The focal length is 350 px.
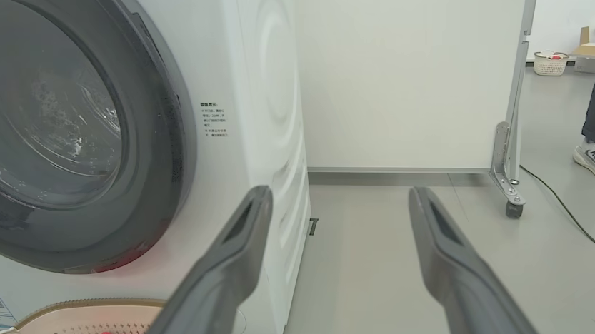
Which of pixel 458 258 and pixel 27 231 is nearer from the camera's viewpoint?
pixel 458 258

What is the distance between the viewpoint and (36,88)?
521 millimetres

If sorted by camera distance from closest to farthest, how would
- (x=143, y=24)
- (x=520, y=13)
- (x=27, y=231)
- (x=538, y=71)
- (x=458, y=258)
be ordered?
(x=458, y=258) < (x=143, y=24) < (x=27, y=231) < (x=520, y=13) < (x=538, y=71)

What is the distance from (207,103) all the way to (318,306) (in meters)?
0.49

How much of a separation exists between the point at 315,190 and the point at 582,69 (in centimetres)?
265.3

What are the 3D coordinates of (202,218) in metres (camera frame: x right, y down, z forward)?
(-0.141, 0.078, 0.533)

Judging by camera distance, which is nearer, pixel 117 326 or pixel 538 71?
pixel 117 326

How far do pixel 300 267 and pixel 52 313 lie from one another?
0.49 metres

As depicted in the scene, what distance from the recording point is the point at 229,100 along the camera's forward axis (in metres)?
0.46

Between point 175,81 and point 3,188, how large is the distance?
0.36 metres

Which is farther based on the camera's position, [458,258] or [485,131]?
[485,131]

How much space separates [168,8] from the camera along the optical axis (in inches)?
16.62

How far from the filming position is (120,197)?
0.51m

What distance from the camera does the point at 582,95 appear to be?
6.404ft

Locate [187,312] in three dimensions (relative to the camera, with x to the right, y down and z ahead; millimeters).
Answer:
(-22, 30, 71)

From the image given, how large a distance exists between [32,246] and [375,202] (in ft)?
2.79

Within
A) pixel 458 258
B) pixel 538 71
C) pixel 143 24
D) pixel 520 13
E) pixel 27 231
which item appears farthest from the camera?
pixel 538 71

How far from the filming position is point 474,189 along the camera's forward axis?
109.9cm

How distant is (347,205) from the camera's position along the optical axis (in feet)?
3.62

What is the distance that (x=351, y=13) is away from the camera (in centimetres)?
98.0

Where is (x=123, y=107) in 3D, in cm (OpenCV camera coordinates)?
(-21.1, -7.2, 44.9)

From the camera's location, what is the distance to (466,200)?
3.439 feet

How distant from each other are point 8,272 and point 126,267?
0.23 m
